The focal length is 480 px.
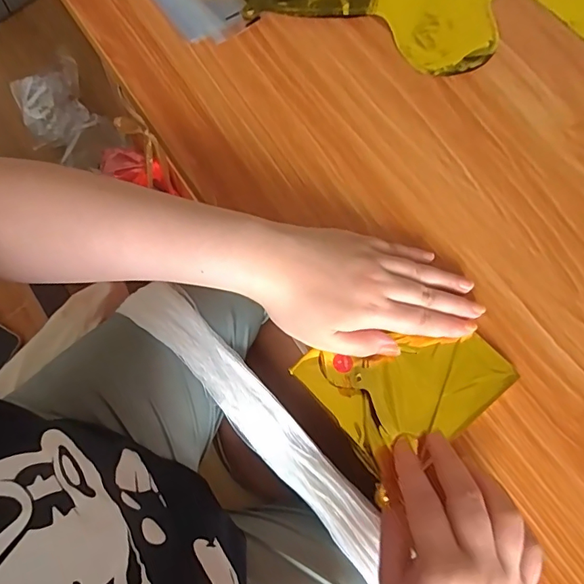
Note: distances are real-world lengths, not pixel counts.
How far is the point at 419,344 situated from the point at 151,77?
1.037 ft

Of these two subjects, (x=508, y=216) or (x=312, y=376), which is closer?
(x=312, y=376)

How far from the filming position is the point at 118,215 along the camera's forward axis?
318 mm

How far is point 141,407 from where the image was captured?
0.539 metres

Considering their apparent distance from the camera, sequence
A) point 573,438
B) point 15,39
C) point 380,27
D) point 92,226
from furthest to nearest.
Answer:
point 15,39 → point 380,27 → point 573,438 → point 92,226

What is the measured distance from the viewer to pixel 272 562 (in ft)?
1.621

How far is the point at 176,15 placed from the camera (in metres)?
0.438

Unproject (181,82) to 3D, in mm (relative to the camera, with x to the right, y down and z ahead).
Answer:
(-97, -179, 420)

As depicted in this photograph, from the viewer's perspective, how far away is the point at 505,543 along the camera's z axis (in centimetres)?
27.5

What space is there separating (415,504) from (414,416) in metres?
0.067

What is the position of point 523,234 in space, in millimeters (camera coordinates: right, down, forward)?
(180, -43, 397)

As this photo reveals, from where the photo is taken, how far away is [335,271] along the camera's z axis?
336mm

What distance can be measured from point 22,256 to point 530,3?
1.604 feet

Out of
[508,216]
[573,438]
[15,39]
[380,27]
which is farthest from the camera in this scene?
[15,39]

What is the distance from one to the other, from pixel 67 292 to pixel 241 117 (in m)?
0.423

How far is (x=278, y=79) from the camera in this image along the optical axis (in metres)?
0.426

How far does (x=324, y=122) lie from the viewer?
419 mm

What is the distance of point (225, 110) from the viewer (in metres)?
0.413

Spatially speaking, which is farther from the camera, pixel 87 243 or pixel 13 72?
pixel 13 72

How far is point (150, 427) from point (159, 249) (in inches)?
11.70

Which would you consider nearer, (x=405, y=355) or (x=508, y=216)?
(x=405, y=355)

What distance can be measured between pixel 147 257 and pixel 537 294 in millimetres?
294

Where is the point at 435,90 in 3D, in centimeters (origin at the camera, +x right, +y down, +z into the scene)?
(12.1, -17.2, 43.8)
